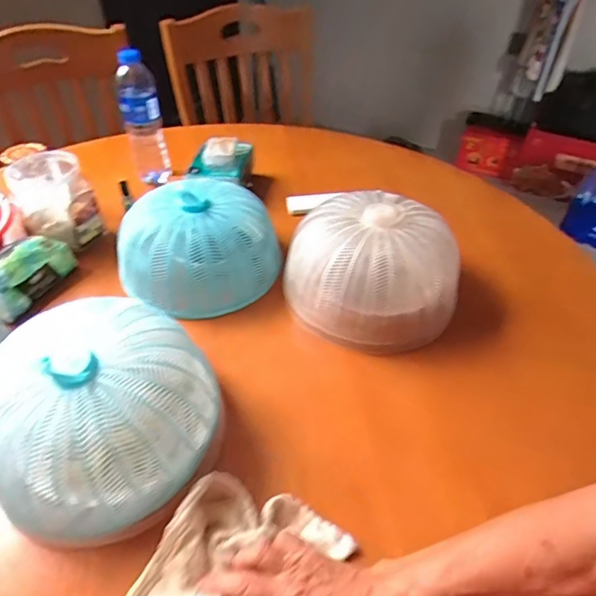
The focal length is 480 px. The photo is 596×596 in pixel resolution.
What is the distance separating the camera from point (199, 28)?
4.288 ft

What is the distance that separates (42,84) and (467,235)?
1041mm

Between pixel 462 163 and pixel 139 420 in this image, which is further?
pixel 462 163

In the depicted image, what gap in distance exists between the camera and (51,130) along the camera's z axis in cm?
121.2

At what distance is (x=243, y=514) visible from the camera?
0.474m

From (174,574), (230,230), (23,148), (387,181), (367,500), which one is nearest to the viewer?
(174,574)

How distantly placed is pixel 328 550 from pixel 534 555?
0.187 metres

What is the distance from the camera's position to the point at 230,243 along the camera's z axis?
0.647 m

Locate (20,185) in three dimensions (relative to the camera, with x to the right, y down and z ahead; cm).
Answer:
(-42.3, -17.1, 73.8)

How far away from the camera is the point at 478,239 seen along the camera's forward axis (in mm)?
825

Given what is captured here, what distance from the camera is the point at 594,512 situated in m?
0.328

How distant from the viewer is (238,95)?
137.1cm

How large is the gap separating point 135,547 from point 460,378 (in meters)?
0.428

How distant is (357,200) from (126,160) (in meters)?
0.498

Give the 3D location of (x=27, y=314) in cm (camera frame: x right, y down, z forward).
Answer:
(-37.8, 2.3, 67.7)

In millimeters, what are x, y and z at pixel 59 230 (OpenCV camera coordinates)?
(-360, -101, 730)

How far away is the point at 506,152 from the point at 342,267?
6.251 ft

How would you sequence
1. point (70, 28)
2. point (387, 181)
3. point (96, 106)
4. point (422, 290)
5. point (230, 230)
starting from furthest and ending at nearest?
point (96, 106)
point (70, 28)
point (387, 181)
point (230, 230)
point (422, 290)

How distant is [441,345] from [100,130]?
103.3 cm

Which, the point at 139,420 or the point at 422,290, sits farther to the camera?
the point at 422,290

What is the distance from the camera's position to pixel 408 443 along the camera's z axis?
22.24 inches

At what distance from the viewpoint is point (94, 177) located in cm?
93.5

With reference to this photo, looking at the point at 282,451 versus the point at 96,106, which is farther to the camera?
the point at 96,106
